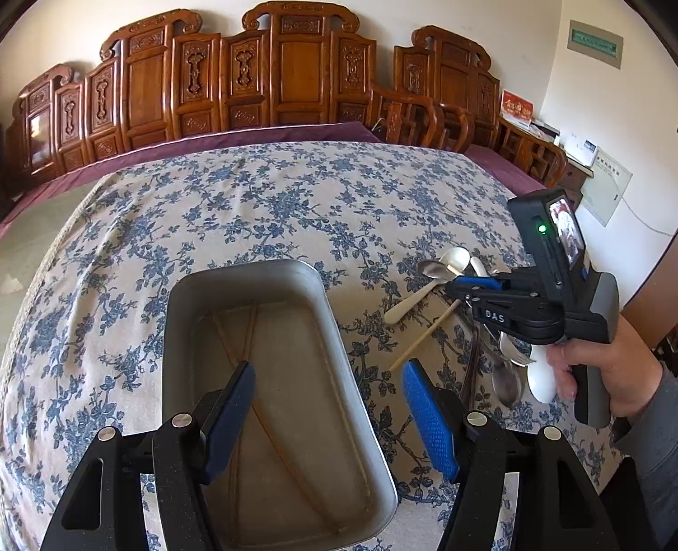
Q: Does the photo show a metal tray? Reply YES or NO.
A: YES.
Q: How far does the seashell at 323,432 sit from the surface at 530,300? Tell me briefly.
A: No seashell in view, so I can't say.
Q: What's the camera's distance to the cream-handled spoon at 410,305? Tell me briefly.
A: Depth: 0.275 metres.
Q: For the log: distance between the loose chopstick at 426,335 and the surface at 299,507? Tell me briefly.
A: About 0.189 metres.
